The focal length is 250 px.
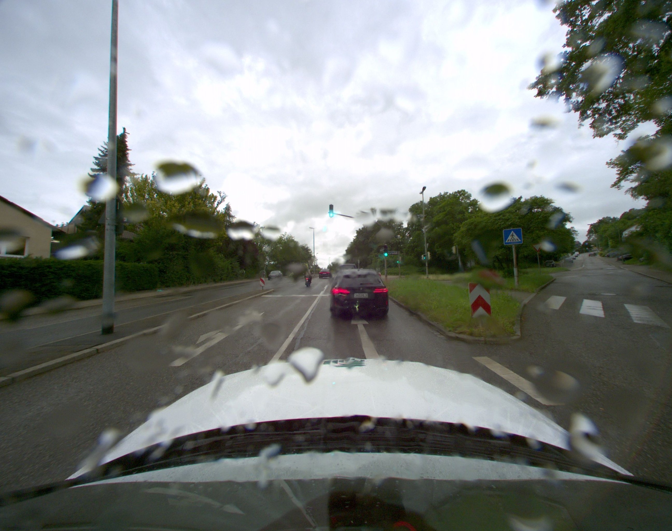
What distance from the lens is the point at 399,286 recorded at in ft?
44.2

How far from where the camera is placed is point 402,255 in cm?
4943

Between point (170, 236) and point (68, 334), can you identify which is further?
point (170, 236)

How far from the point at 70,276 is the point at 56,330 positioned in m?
8.94

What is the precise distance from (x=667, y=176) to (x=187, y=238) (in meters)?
64.5

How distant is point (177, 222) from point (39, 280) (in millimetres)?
11261

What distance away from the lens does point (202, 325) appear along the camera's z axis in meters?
7.18

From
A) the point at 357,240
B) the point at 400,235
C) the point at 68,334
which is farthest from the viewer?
the point at 357,240

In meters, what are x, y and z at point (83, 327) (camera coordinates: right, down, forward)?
(-7.53, 1.85, 7.36)

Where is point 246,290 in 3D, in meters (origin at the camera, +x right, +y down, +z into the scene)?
(-6.40, 1.74, 17.04)

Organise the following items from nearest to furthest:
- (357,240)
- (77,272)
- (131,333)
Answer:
(131,333) → (77,272) → (357,240)

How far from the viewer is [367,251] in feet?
205

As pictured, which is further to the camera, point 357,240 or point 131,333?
point 357,240

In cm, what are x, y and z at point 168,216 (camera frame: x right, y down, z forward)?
(-1509, -407, 2203)

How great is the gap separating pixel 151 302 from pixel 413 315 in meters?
14.1

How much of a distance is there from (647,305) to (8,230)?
1337 inches

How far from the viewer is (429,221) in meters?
44.4

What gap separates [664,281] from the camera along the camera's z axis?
48.2 feet

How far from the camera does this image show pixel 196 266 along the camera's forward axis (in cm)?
2607

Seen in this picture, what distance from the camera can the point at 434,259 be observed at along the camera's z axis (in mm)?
47288

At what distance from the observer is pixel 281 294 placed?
15.1 metres

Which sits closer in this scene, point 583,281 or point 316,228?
point 583,281

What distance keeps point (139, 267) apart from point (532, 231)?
27080 mm
